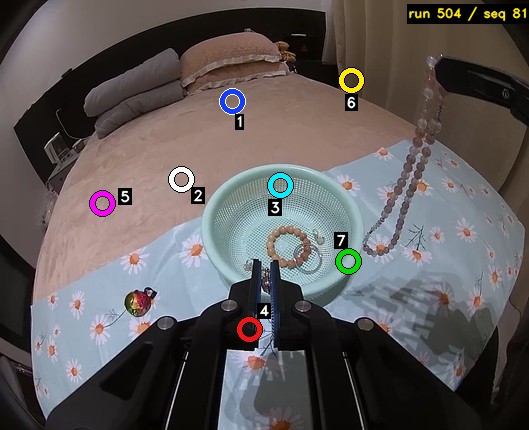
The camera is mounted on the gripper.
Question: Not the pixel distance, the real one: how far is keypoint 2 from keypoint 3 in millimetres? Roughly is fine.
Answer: Around 243 mm

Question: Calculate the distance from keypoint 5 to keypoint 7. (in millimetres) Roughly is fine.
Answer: Around 593 mm

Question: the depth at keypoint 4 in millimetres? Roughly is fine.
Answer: Around 69 mm

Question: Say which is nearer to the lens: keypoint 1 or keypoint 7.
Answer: Keypoint 7

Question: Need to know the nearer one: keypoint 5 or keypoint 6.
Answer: Keypoint 5

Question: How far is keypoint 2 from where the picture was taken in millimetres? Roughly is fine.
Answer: Around 439 mm

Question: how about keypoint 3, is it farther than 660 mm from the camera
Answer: No

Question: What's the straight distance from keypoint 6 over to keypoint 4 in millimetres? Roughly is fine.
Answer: Around 1721 mm

